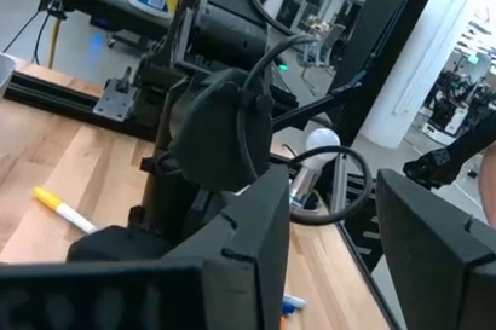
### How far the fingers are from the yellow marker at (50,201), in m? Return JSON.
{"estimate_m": 0.446}

